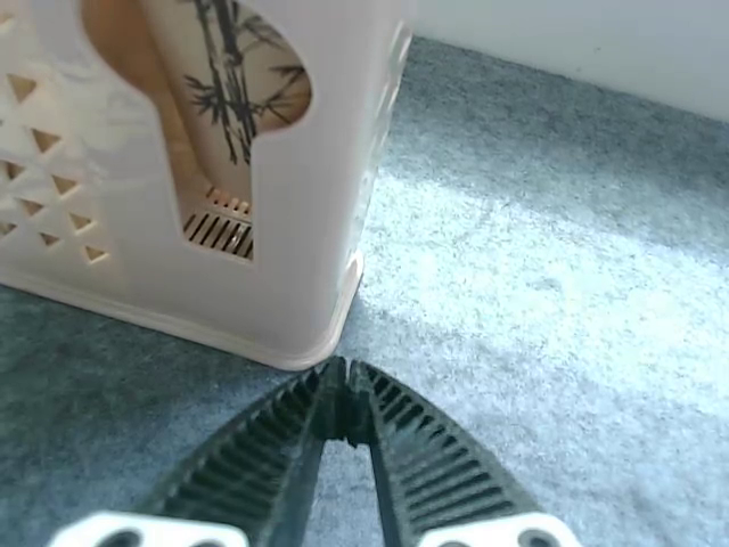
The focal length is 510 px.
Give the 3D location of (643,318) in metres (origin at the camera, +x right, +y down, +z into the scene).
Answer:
(0.124, 0.020, 0.240)

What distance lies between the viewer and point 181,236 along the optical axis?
0.489ft

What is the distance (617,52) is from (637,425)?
0.277 meters

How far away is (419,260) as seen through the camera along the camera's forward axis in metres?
0.238

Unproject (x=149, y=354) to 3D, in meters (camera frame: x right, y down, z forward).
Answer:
(-0.082, 0.029, 0.186)

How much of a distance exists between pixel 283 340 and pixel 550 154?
212 mm

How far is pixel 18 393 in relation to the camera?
0.554 ft

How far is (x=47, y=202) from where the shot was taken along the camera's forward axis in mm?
153

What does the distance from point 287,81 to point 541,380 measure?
15.6 centimetres

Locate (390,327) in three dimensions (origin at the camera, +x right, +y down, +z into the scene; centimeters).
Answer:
(0.5, 2.2, 21.2)

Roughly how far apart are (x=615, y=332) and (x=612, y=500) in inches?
3.04

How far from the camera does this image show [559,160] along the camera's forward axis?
1.014ft

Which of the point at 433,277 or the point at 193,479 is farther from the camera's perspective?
the point at 433,277

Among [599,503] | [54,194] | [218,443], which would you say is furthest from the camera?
[599,503]

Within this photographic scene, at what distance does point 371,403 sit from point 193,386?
0.096 metres

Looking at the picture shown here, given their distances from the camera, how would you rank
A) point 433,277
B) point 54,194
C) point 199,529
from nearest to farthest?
1. point 199,529
2. point 54,194
3. point 433,277

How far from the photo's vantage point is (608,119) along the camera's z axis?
0.350 meters

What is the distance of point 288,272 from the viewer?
15.1cm

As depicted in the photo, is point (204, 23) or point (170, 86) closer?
point (204, 23)

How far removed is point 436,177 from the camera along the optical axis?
27.9 centimetres

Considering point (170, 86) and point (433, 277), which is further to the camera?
point (433, 277)

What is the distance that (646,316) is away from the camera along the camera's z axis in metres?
0.242

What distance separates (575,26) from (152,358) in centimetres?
34.4
